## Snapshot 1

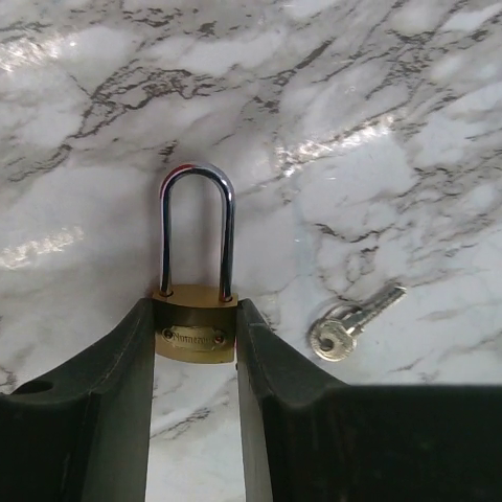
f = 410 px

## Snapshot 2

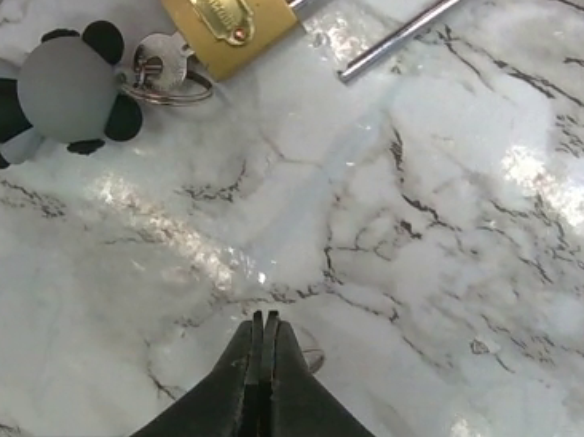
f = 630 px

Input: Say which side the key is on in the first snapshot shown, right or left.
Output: Right
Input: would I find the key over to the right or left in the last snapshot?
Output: Left
